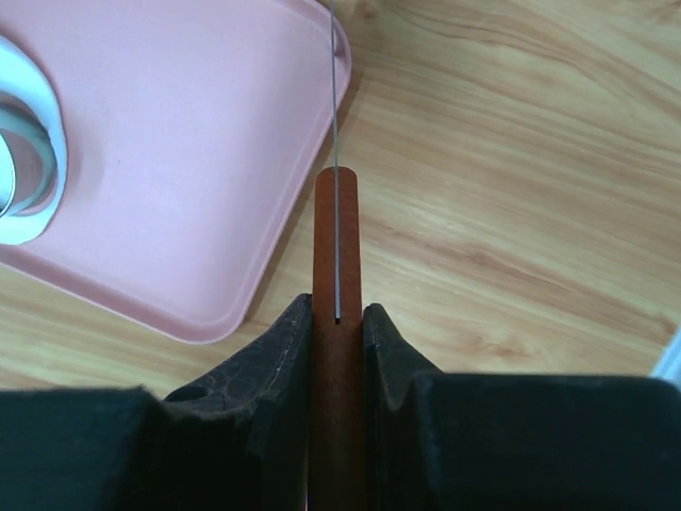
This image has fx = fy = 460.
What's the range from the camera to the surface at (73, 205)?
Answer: It's roughly 292 mm from the lens.
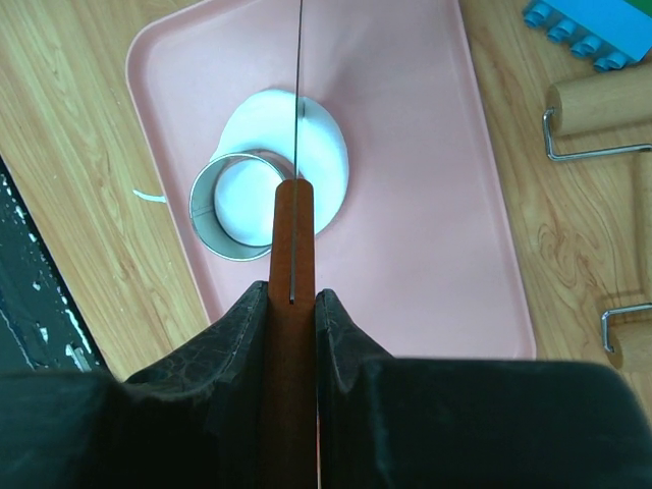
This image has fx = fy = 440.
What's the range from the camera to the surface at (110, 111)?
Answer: It's roughly 318 mm from the lens.
